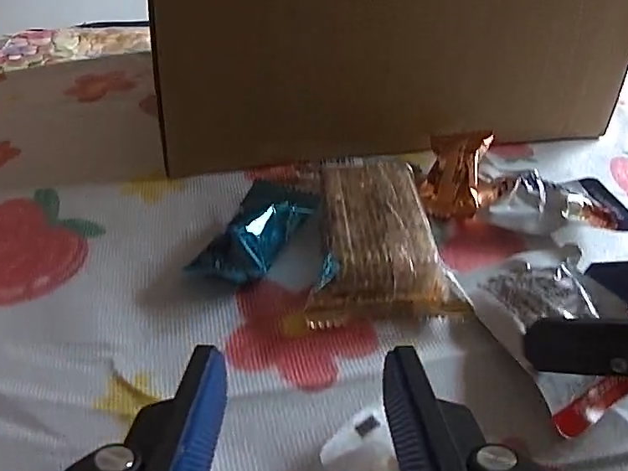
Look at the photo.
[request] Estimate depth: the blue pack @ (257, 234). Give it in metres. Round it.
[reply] Roughly 0.20 metres.
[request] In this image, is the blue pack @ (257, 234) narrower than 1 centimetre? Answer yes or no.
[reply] no
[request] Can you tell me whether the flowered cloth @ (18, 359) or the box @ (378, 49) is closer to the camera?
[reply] The flowered cloth, it seems.
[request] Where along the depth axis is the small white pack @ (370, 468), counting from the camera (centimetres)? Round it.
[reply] Looks like 15 centimetres.
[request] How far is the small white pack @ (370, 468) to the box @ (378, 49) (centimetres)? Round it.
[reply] 19 centimetres
